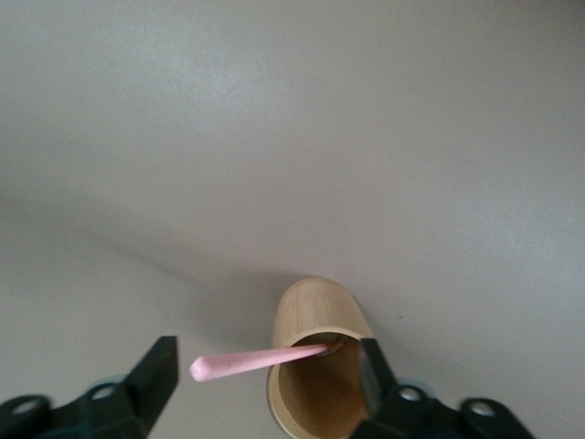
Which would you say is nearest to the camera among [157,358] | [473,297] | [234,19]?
[157,358]

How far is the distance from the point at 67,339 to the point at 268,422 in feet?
0.712

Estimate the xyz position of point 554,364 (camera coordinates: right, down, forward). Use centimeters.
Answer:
(25.7, 14.2, 34.7)

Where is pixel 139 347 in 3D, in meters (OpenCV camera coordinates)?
(-0.154, 0.126, 0.348)

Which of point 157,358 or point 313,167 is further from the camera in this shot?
point 313,167

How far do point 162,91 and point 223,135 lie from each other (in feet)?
0.226

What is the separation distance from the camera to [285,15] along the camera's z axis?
315mm

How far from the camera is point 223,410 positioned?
1.166 feet

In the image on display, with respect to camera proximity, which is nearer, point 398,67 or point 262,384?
point 398,67

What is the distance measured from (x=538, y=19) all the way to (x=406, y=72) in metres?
0.126

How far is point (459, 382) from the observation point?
35.0 cm

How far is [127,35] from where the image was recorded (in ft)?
1.042

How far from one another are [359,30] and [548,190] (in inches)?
9.08

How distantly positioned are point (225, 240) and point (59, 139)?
0.181 meters

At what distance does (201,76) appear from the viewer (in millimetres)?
321

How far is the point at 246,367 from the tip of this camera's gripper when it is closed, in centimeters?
1.4

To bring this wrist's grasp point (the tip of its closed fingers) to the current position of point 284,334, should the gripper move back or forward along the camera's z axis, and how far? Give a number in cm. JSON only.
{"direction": "forward", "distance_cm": 6.9}

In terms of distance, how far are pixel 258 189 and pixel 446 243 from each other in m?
0.186

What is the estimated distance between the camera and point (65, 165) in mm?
330

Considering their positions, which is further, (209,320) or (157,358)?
(209,320)

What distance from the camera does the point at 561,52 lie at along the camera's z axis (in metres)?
0.317

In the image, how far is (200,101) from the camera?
323 millimetres

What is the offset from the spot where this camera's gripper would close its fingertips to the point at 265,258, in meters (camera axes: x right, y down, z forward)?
(-0.017, -0.024, 0.174)

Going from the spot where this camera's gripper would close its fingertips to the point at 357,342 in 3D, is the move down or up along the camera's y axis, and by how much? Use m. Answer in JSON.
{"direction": "down", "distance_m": 0.043}

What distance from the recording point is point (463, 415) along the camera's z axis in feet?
0.323

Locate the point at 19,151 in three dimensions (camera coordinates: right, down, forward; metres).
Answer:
(-0.258, -0.065, 0.329)

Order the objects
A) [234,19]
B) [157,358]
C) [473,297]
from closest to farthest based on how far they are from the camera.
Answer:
[157,358]
[234,19]
[473,297]
